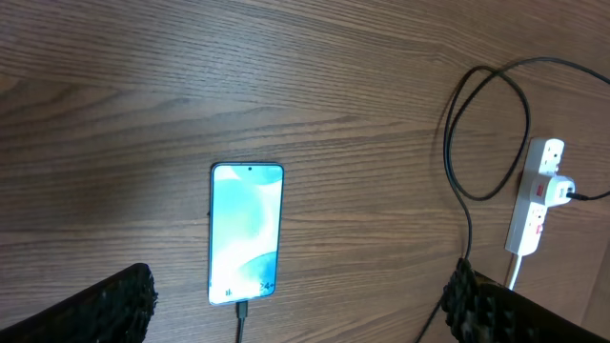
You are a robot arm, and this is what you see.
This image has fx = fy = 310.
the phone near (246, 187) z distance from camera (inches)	12.6
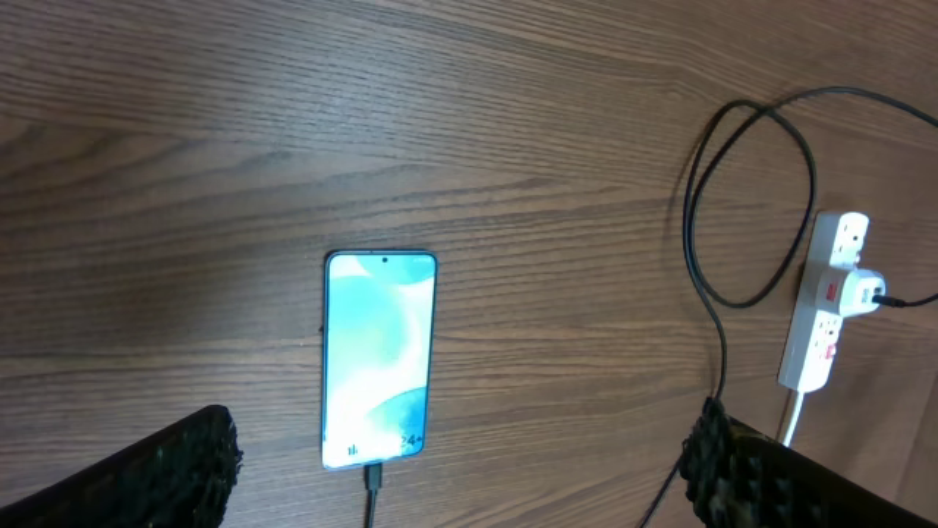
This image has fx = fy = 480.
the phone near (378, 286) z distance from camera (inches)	12.6
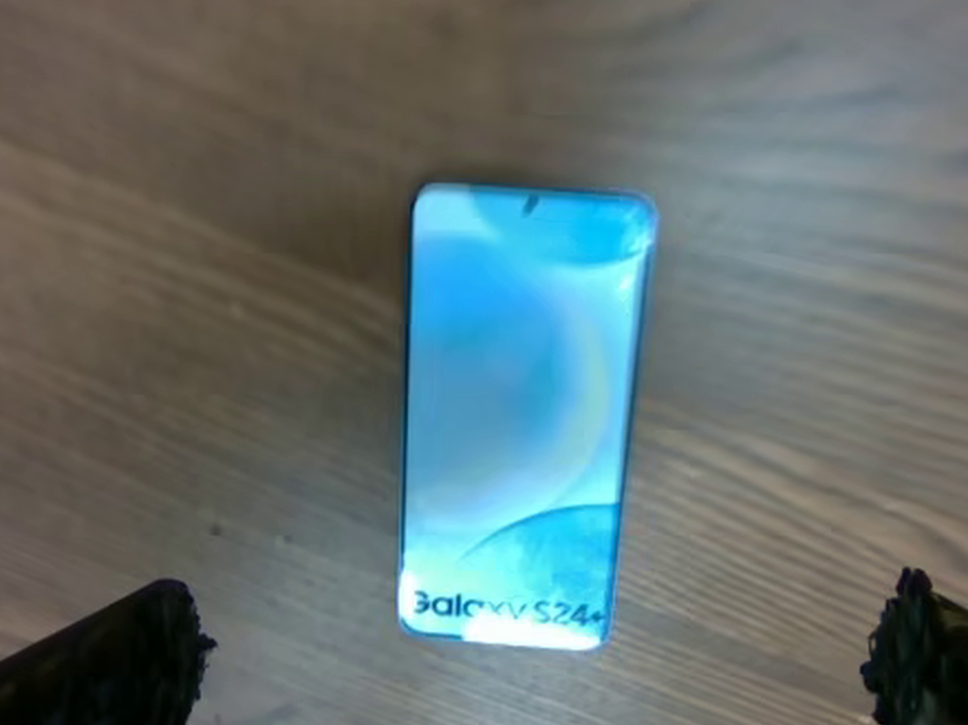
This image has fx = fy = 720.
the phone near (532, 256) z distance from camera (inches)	8.8
